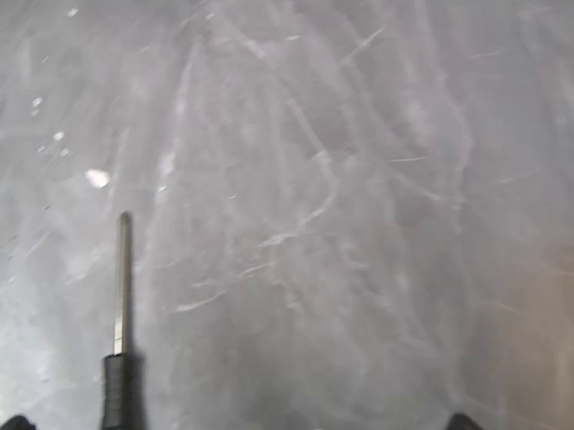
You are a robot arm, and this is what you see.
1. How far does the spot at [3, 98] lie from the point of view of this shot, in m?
The depth is 0.227 m.
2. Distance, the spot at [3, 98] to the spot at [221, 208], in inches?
The distance is about 5.9 in.
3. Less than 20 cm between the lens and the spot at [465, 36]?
nope
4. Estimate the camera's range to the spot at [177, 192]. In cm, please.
Its depth is about 23.5 cm.
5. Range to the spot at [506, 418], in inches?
I'd say 9.3 in.
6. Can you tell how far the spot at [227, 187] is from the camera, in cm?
That's 24.3 cm.
